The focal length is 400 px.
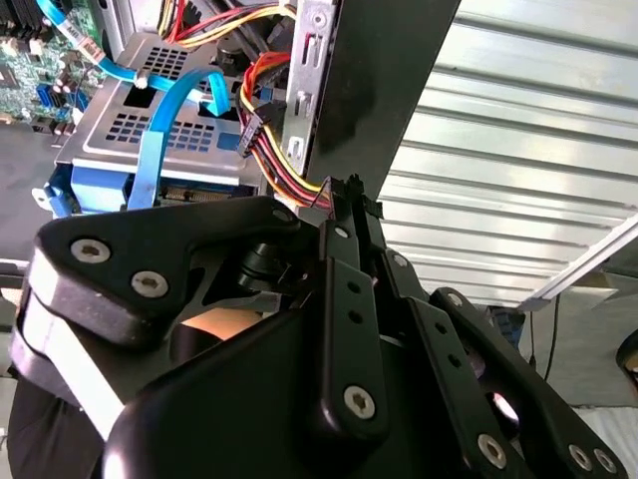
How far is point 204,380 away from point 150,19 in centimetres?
30.5

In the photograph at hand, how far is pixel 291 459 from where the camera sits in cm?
5.9

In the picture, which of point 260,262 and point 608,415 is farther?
point 608,415

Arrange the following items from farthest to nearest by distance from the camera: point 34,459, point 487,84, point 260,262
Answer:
point 34,459 → point 487,84 → point 260,262

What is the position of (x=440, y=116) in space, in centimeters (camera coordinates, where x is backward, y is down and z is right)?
(-35.9, -11.1, 11.2)

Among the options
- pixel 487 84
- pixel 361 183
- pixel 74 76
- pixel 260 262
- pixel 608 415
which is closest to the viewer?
pixel 260 262

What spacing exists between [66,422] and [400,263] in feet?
2.406

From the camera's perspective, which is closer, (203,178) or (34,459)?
(203,178)

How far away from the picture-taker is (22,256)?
25.7 centimetres

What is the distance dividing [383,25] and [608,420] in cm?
402.3

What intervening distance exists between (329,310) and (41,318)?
56 mm

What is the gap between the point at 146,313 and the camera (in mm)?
68

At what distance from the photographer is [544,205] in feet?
1.479

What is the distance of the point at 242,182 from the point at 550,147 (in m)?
0.322

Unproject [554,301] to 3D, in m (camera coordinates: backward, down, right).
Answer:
(-0.776, 0.127, 0.471)

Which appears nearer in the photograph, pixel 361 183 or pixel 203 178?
pixel 361 183

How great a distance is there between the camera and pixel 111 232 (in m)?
0.079

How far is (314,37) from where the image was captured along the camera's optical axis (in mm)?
132

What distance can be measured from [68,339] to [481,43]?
336mm

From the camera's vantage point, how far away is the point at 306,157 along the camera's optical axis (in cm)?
17.6

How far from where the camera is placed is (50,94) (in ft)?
1.027

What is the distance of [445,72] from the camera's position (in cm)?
32.4

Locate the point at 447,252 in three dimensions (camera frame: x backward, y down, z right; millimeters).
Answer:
(-530, 21, 174)
